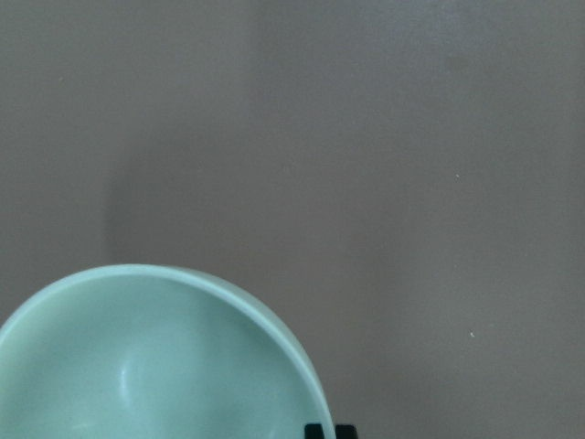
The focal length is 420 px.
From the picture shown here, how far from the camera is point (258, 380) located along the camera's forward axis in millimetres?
202

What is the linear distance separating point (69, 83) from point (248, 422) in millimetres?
234

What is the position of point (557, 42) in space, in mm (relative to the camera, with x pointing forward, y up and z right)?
(226, 94, 141)

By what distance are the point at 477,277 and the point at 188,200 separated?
0.584ft

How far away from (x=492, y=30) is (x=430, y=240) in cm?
12.0

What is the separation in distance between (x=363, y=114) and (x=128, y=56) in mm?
152

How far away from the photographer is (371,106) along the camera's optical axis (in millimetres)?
244

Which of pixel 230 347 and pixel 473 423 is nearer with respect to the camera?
pixel 230 347

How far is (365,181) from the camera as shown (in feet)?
0.811

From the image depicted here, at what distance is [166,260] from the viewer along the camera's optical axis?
27.1 cm

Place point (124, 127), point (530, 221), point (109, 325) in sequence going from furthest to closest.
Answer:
point (124, 127) > point (530, 221) > point (109, 325)

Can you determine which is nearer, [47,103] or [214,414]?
[214,414]

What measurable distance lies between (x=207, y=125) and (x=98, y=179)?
0.269ft

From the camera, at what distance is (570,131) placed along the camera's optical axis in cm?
22.7

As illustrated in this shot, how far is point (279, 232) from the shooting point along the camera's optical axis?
0.844 feet

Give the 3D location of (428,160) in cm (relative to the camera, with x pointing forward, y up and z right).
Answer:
(24.1, 3.3, 7.7)

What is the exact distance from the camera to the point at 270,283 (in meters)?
0.260

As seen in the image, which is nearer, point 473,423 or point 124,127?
point 473,423

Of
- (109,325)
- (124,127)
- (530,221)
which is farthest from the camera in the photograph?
(124,127)

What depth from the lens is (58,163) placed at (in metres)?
0.279

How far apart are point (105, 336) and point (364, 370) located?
14.7 centimetres

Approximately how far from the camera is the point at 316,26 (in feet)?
0.806

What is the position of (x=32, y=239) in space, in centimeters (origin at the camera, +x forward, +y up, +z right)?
(28.6, -1.4, -17.7)
